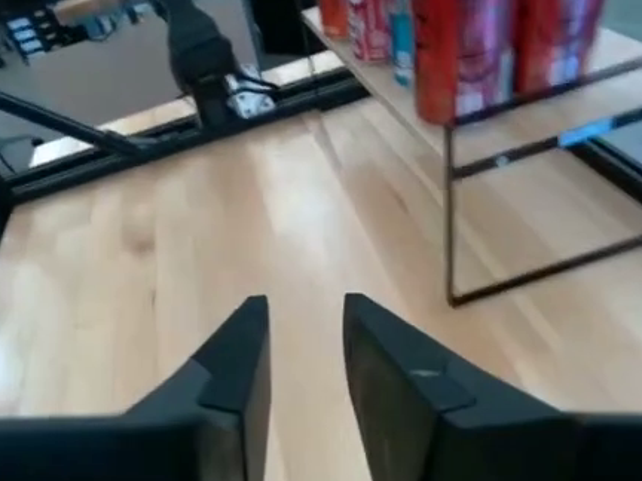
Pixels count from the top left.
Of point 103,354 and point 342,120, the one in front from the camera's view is point 103,354.
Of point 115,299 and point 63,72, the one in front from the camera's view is point 115,299.
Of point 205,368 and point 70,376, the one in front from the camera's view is point 205,368.
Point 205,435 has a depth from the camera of 4 cm.
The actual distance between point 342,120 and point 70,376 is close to 48 cm.
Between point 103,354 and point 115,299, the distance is 7 cm.
